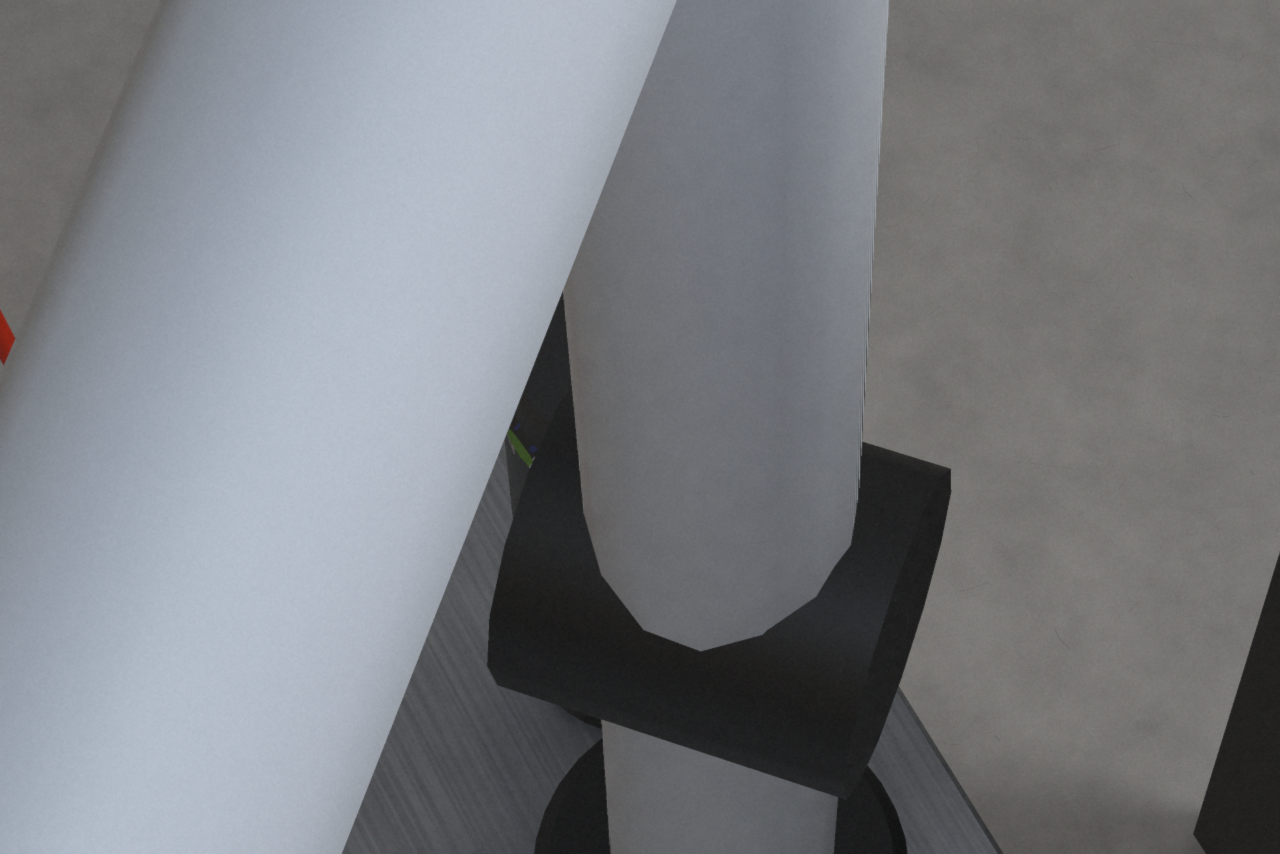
Operator: In this image, which is closer: the spot at pixel (x=983, y=1) or the spot at pixel (x=840, y=302)?
Robot: The spot at pixel (x=840, y=302)
Operator: Find the distance between the spot at pixel (x=861, y=846) and the camera.
Robot: Around 85.1 centimetres
Operator: Next, the distance between the spot at pixel (x=85, y=555) and the spot at pixel (x=861, y=846).
Robot: Around 52.0 centimetres
